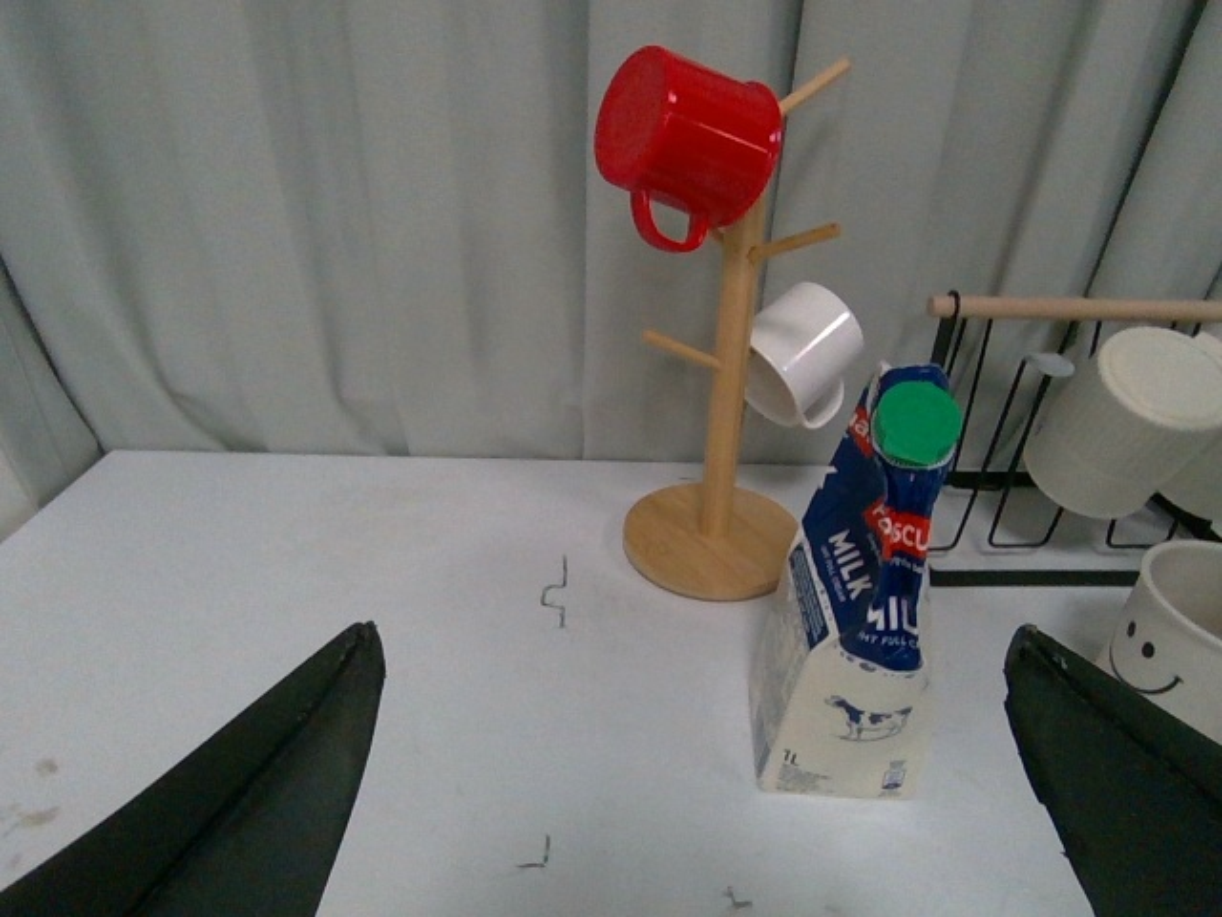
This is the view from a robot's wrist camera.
Splitting the picture with one vertical line so the green cap located at column 919, row 421 and the cup land on different sides, which side gets the green cap located at column 919, row 421: left or right?
(A) right
(B) left
Answer: A
In a swap of the green cap located at column 919, row 421 and the cup, is the green cap located at column 919, row 421's trip across the image toward the right or left?
(A) right
(B) left
Answer: B
Were the photo printed and hung upside down on a wall, which of the cup or the green cap located at column 919, row 421 would be seen nearer the floor?
(A) the green cap
(B) the cup
Answer: B
Cutting away the image from the bottom up, is the green cap located at column 919, row 421 gone before the cup?
(A) no
(B) yes
Answer: B
